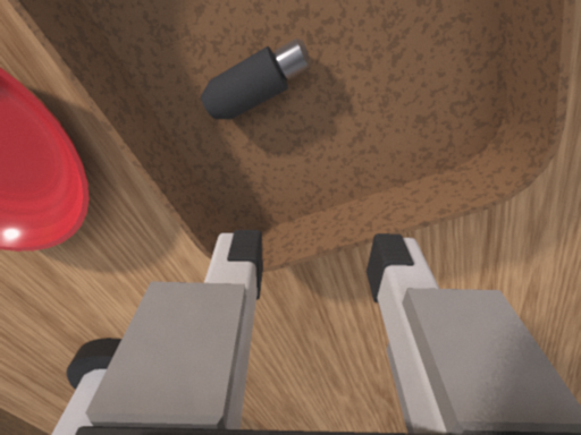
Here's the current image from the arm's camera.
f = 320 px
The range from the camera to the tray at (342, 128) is 6 inches.
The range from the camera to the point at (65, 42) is 5 inches.
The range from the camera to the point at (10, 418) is 72 inches.
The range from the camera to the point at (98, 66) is 5 inches.
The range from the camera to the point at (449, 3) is 5 inches.
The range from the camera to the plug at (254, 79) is 5 inches.
